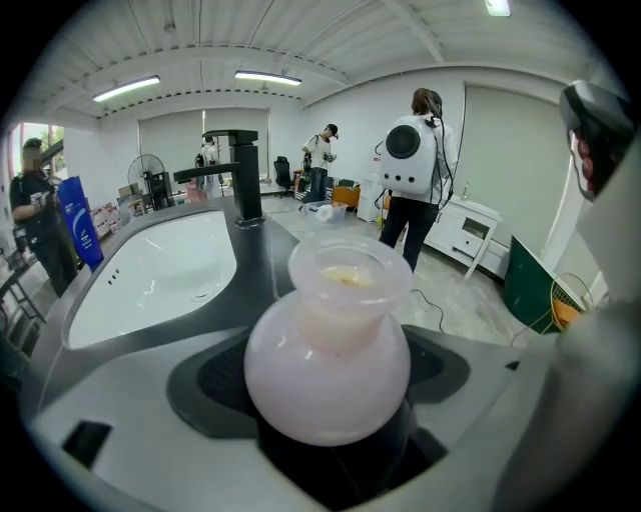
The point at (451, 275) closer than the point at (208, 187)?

yep

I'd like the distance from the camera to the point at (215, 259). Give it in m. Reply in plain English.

The point at (215, 259) lies at roughly 0.38 m from the camera.

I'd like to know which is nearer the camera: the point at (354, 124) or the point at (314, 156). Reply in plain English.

Comparing how far the point at (354, 124) and the point at (314, 156) are from the camera, the nearer is the point at (314, 156).

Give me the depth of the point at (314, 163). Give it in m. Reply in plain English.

Along the camera's viewing axis, the point at (314, 163) is 2.29 m out.

